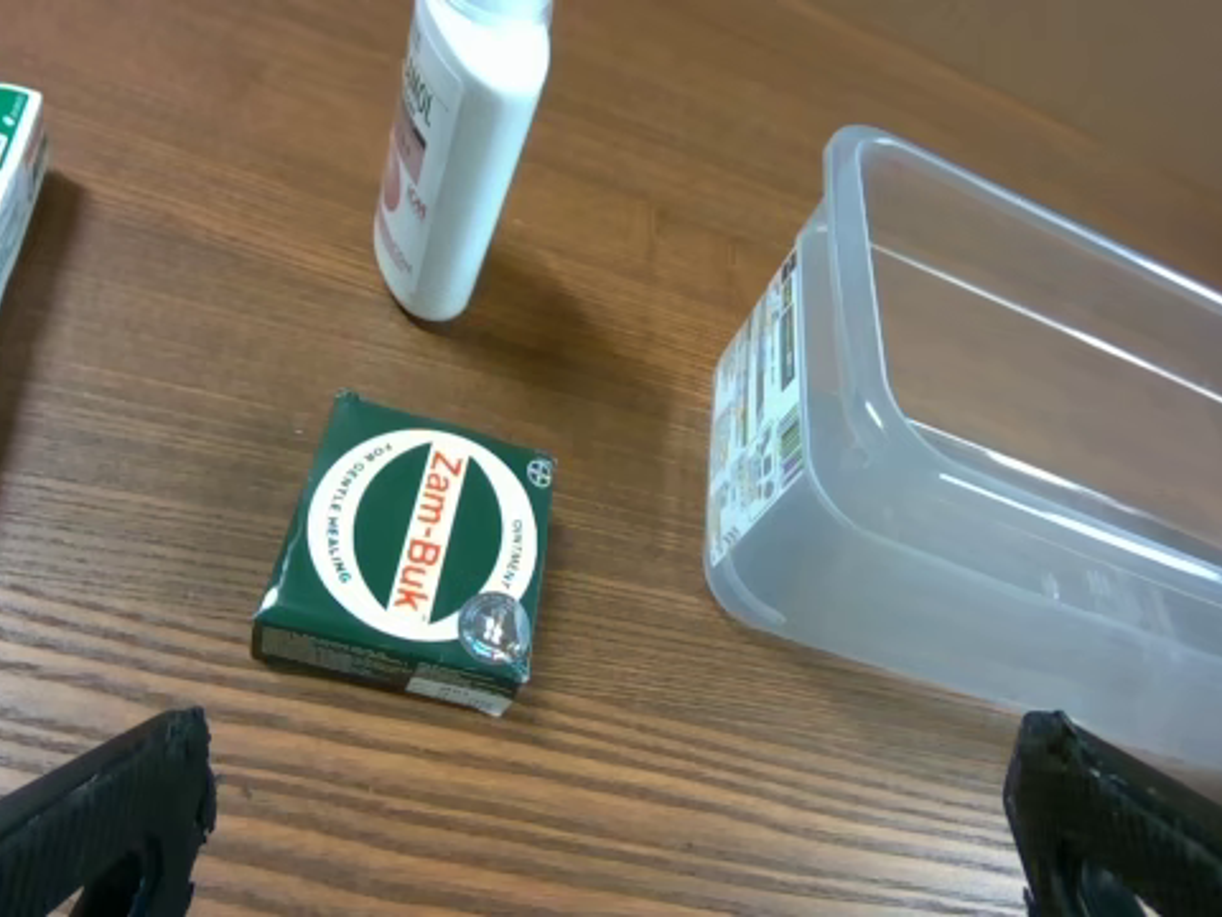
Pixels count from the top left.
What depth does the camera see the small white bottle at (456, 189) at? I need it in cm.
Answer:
22.6 cm
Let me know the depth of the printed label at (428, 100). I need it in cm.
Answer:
20.9 cm
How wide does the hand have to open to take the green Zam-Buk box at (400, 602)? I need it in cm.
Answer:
6.0 cm
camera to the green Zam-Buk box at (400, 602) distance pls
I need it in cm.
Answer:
18.8 cm
